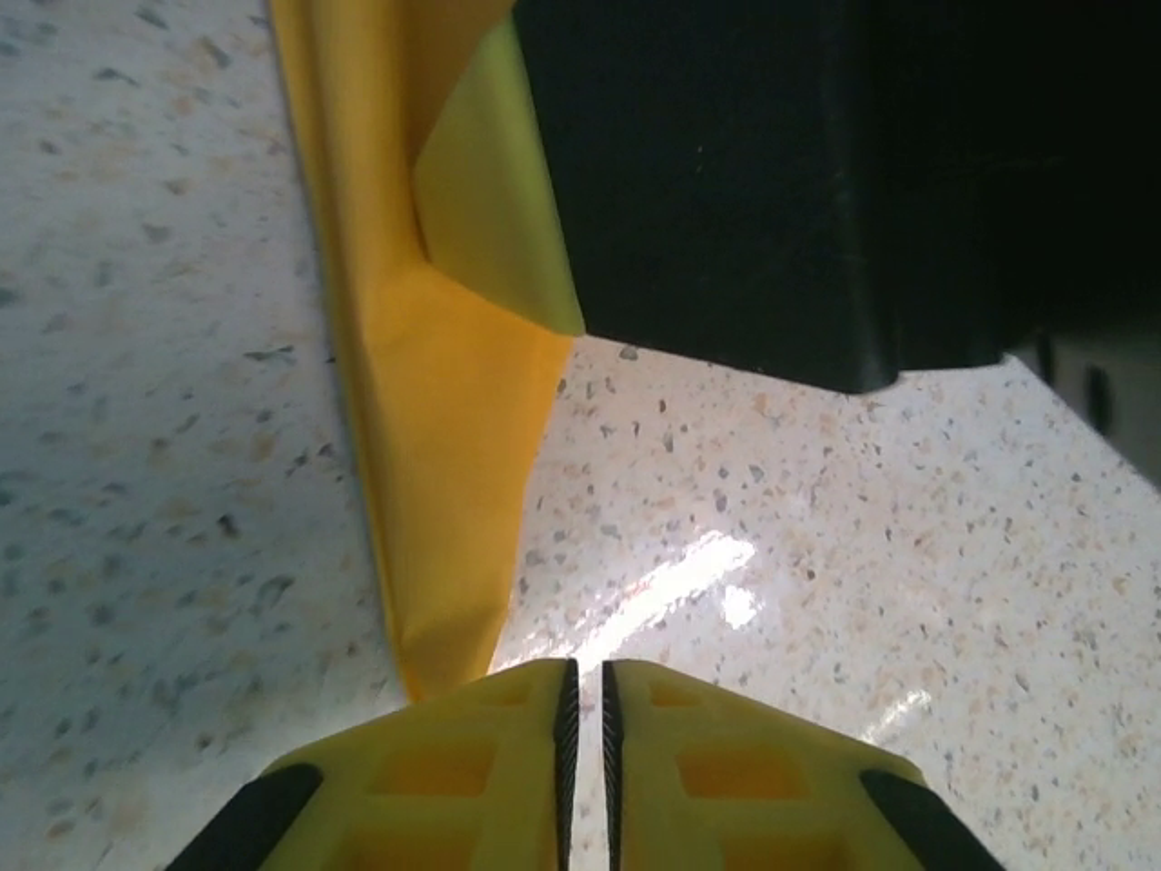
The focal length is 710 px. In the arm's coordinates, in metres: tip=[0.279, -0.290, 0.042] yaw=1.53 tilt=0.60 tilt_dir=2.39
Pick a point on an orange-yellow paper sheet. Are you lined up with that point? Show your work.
Orange-yellow paper sheet: pixel (448, 376)
Spot straight below the gripper: (516, 627)
Offset right in the image: about -0.013 m
Offset up in the image: about 0.044 m
Image right, in the arm's axes = (cos(yaw), sin(yaw)) = (cos(1.53), sin(1.53)) = (0.041, 0.999)
Image up, in the arm's axes = (-sin(yaw), cos(yaw)) = (-0.999, 0.041)
Move = offset right * image right + offset up * image up = -0.013 * (0.041, 0.999) + 0.044 * (-0.999, 0.041) = (-0.044, -0.011) m
Target = tip + move = (0.279, -0.290) + (-0.044, -0.011) = (0.235, -0.301) m
Distance to move = sqrt((-0.044)^2 + (-0.011)^2) = 0.045 m
Lined up (within 0.02 m)? 0.045 >= 0.02, so no
